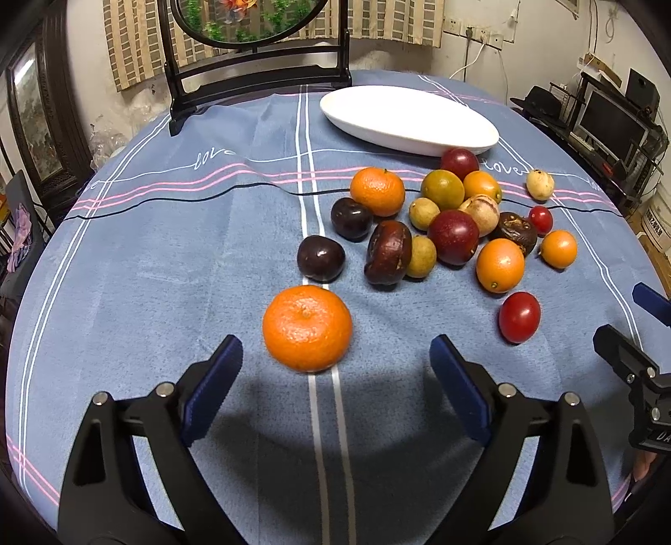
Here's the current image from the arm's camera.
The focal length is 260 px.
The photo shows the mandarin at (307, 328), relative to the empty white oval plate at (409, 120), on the left.
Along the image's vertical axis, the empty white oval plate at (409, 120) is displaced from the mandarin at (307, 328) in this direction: up.
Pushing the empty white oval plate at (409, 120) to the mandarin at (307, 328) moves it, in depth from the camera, closer
